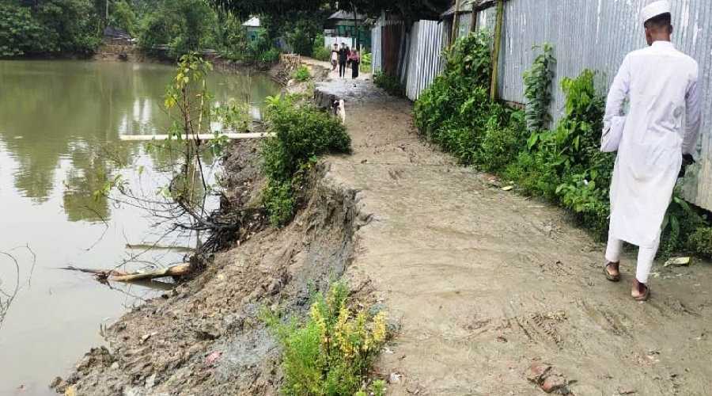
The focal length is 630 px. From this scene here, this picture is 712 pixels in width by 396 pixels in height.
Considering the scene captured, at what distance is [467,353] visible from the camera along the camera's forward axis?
3332 mm

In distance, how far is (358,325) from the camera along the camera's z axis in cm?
330

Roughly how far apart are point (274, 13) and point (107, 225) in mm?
6538

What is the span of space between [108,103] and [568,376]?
24.4 m

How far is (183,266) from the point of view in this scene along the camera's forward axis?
7793mm

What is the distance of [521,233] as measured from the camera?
205 inches

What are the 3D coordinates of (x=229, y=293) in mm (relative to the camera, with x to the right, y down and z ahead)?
(-1263, 949, 6270)

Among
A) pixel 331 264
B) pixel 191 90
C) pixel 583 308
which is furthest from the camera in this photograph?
pixel 191 90

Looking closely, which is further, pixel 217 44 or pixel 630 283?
pixel 217 44

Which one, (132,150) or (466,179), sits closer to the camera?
(466,179)

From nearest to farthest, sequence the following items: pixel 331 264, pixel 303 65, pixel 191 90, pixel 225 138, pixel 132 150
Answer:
1. pixel 331 264
2. pixel 225 138
3. pixel 132 150
4. pixel 191 90
5. pixel 303 65

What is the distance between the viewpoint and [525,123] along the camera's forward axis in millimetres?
7230

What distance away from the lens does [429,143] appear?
9047 mm

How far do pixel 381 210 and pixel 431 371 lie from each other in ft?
8.86

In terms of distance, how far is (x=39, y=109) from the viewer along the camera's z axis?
22.0m

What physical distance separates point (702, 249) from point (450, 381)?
7.93ft

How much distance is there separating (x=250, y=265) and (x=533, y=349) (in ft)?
13.6

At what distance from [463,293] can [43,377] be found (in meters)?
4.05

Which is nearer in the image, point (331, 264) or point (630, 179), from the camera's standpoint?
point (630, 179)

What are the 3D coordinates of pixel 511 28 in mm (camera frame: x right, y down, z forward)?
(1939, -2117, 7859)

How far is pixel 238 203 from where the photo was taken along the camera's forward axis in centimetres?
977

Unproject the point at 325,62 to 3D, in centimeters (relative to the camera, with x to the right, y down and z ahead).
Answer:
(-163, -725, 3369)

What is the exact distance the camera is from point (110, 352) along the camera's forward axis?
19.1 feet
